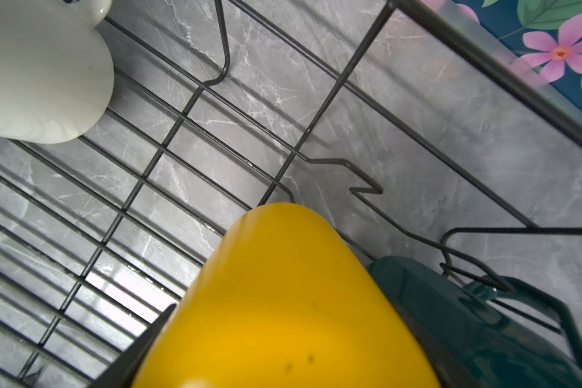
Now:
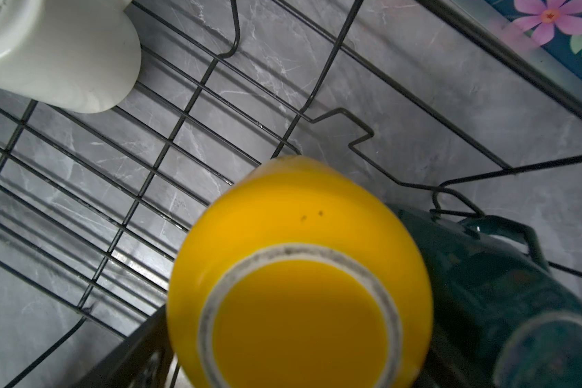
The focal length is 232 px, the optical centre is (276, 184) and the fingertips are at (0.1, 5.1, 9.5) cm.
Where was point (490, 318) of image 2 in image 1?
out of view
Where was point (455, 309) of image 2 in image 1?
out of view
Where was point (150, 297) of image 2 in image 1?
[111, 357]
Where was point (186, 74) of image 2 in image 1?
[166, 102]
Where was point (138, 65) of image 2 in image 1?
[110, 89]
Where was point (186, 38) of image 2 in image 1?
[168, 62]
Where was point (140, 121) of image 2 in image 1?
[109, 154]
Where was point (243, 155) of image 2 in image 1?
[230, 196]
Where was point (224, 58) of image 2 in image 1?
[210, 86]
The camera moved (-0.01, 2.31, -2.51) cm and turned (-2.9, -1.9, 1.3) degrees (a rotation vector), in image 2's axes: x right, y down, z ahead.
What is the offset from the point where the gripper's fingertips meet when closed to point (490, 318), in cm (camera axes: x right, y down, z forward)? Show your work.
Match in image 1: out of view, so can't triangulate
Depth by eye ≈ 8.4 cm
Right of the camera ≈ 7.8 cm
Down from the camera ≈ 4.6 cm
From the fingertips = (right, down, depth) - fingertips = (7.8, 4.6, 8.4) - (0.1, 5.1, 9.5) = (7.7, -0.5, -1.1) cm
If I closed now, would that point be between the fingertips? no
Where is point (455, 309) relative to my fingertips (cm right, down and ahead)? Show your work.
Match in image 1: out of view, so can't triangulate
Depth by eye ≈ 9.2 cm
Right of the camera ≈ 7.2 cm
Down from the camera ≈ 4.7 cm
From the fingertips = (right, down, depth) - fingertips = (7.2, 4.7, 9.2) - (0.1, 5.1, 9.5) = (7.1, -0.4, -0.3) cm
If I closed now, would that point be between the fingertips? no
